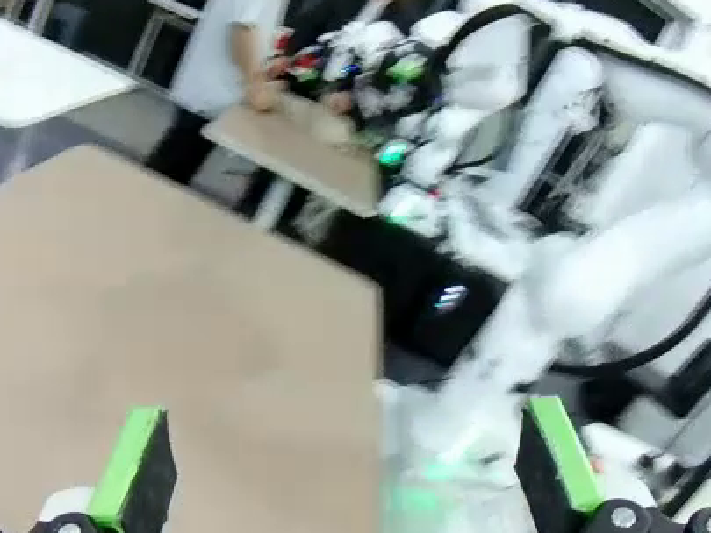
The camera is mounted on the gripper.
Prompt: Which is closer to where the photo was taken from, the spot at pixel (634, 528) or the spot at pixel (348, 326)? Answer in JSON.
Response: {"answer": "spot at pixel (634, 528)"}

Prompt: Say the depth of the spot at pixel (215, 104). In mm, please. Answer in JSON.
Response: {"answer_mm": 2295}

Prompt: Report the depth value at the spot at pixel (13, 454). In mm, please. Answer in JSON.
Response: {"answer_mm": 448}

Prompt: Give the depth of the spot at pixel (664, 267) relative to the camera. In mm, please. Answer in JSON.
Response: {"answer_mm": 850}

